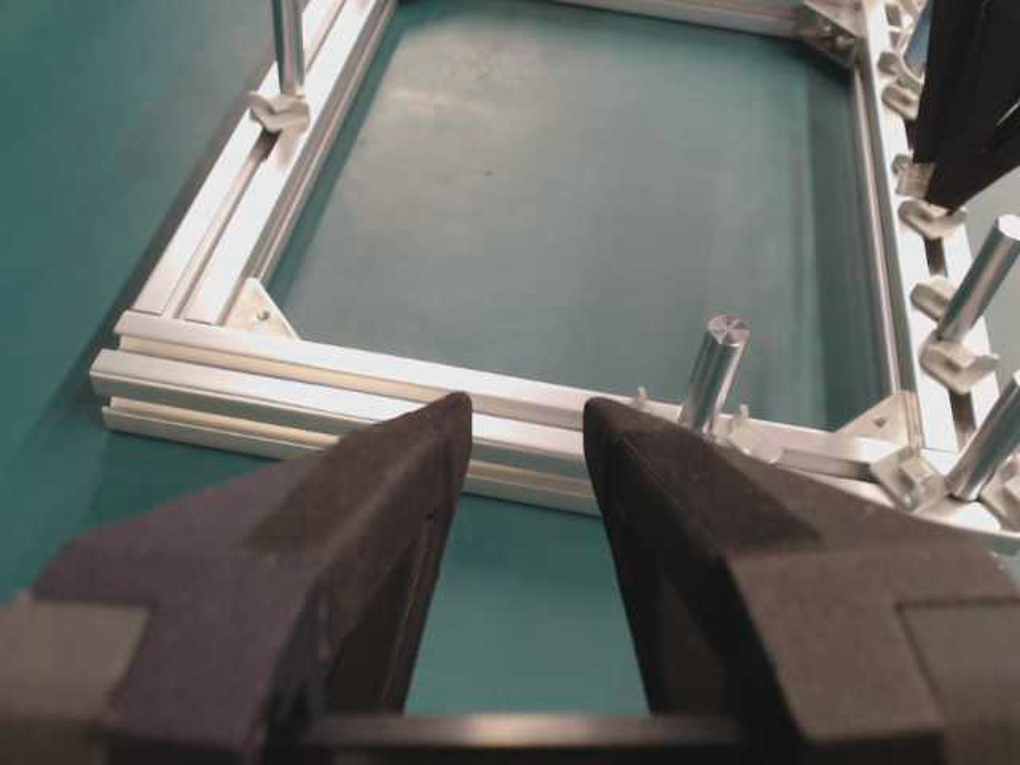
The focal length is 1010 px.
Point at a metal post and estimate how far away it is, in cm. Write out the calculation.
Location: (727, 333)
Edge pixels: (694, 366), (733, 379)
Span in the image = sqrt((733 - 694)^2 + (379 - 366)^2) = 41 px
Actual span ≈ 1.2 cm
Distance = focal length * actual span / span in the image = 1010 * 1.2 / 41 = 29.6 cm
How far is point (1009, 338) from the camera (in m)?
0.41
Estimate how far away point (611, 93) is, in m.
0.51
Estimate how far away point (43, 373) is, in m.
0.36
